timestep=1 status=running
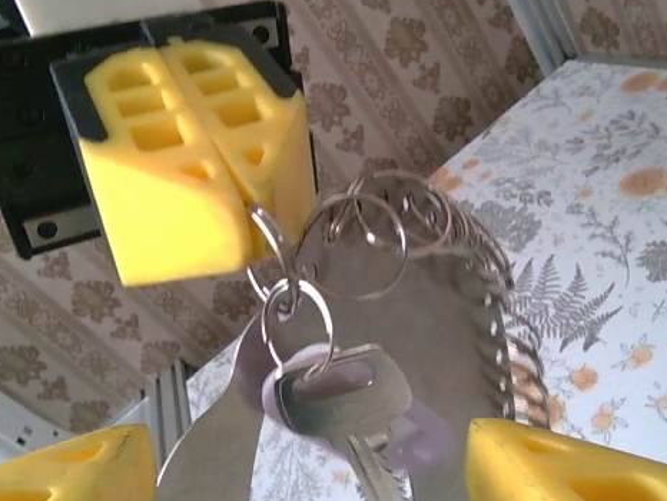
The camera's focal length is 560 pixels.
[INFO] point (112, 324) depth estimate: 789mm
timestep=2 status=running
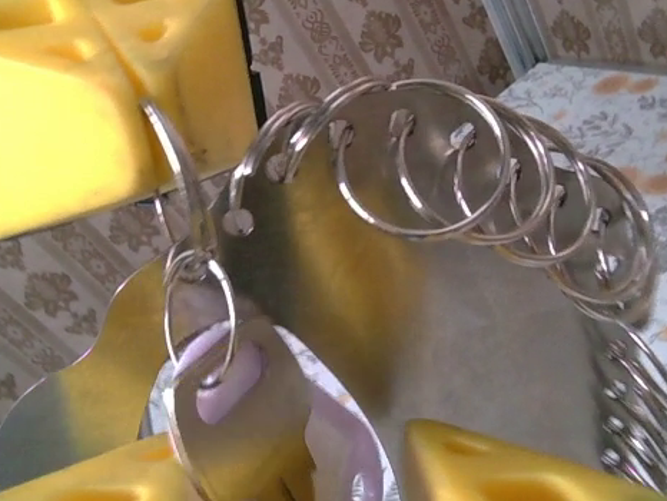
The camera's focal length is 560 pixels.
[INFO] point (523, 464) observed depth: 75mm
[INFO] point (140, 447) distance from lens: 80mm
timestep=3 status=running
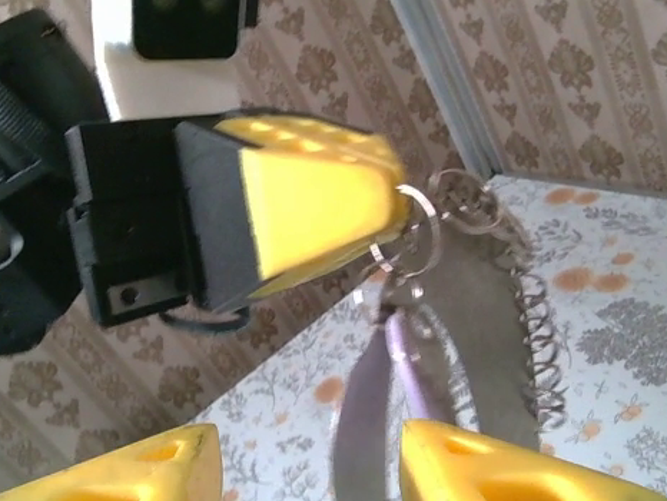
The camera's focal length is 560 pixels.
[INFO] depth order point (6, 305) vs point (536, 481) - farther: point (6, 305)
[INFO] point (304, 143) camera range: 157mm
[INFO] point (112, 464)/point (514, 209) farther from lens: point (514, 209)
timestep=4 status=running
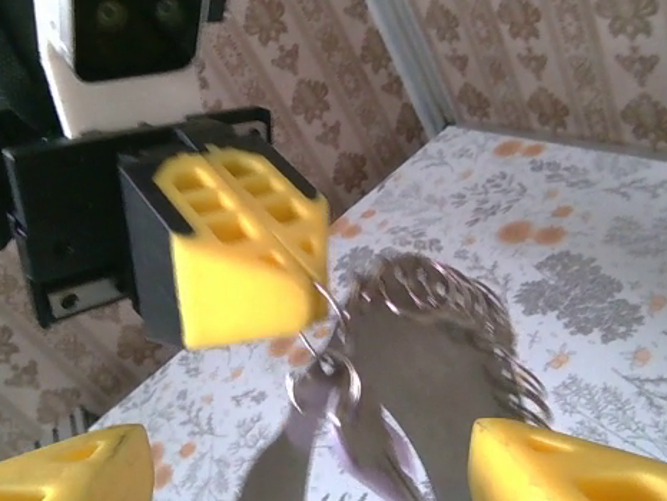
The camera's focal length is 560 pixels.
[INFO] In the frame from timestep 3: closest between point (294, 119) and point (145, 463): point (145, 463)
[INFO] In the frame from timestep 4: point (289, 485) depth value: 148mm
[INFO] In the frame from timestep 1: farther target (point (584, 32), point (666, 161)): point (584, 32)
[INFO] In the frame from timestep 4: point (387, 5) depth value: 842mm
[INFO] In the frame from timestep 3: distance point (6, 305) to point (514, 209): 689mm
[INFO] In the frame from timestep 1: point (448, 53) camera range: 804mm
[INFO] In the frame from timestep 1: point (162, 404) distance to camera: 778mm
